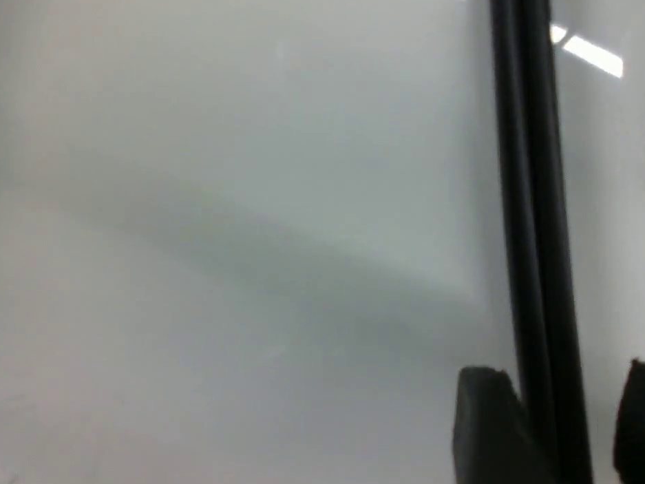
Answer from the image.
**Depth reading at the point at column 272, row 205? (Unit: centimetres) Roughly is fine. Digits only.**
14

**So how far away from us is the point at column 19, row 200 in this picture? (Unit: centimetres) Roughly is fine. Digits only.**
14

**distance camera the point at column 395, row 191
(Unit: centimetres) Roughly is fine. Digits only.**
14

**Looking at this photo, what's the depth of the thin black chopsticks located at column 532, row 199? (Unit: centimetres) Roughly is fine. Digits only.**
14

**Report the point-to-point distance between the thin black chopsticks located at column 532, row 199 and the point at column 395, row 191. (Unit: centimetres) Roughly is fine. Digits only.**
3

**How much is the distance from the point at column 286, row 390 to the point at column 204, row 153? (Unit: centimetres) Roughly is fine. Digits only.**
6

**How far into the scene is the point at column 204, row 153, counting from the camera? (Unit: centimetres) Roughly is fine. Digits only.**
14

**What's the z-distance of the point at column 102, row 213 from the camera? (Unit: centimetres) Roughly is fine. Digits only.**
14

